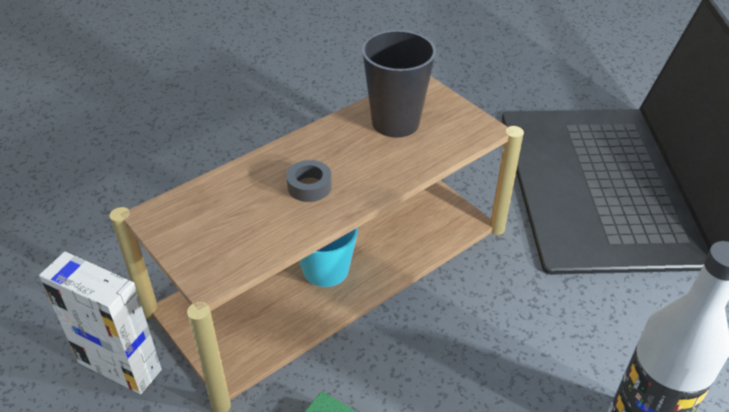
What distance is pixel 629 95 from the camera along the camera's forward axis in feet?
4.29

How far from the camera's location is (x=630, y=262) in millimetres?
1016

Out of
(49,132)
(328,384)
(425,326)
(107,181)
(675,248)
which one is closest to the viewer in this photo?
(328,384)

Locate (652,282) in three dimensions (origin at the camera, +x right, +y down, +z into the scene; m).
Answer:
(0.382, 0.102, 1.006)

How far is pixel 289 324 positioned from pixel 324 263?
88 millimetres

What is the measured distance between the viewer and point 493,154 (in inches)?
46.95

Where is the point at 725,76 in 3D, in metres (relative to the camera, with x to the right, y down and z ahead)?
(0.498, -0.179, 1.046)

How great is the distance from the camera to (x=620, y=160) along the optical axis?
3.824 ft

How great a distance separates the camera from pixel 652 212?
42.65 inches

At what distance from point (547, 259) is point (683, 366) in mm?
338

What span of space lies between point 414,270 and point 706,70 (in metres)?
0.52

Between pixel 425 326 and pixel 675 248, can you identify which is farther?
pixel 675 248

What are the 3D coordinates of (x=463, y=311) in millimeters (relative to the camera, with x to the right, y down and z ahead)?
(127, 135, 970)

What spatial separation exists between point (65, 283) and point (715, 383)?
74.5 cm

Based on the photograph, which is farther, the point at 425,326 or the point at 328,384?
the point at 425,326

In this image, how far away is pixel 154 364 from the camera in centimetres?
88.4

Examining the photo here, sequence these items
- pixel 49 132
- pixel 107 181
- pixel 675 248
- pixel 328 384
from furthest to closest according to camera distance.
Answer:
pixel 49 132 → pixel 107 181 → pixel 675 248 → pixel 328 384

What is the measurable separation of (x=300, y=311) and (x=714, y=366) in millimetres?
480

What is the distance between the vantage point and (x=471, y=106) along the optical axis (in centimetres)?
99.0

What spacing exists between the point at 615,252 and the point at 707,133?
22.3cm

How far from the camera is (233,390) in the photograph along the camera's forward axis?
87.2 centimetres

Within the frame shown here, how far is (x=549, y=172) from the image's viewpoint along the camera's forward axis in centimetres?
114.6
